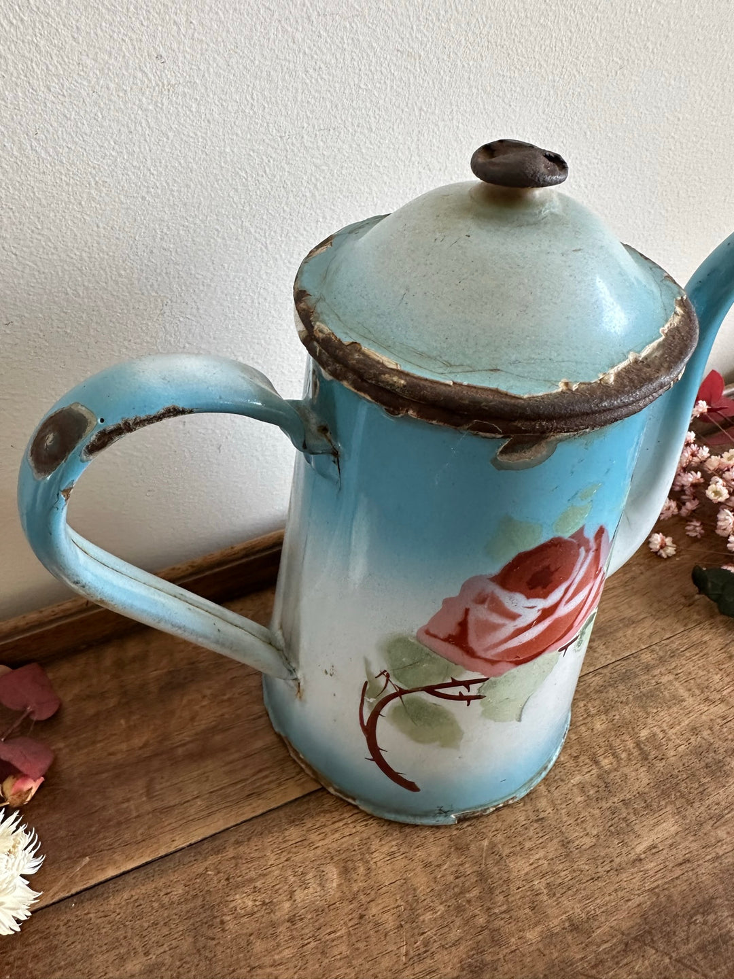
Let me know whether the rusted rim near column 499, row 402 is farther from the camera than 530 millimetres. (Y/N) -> N
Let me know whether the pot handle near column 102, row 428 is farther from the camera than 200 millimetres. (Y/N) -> Y
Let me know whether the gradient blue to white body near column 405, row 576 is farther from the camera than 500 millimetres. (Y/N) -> N
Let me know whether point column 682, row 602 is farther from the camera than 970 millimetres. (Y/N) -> N
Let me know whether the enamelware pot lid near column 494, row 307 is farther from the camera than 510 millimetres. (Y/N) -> N
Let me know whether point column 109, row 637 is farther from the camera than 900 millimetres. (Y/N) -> N
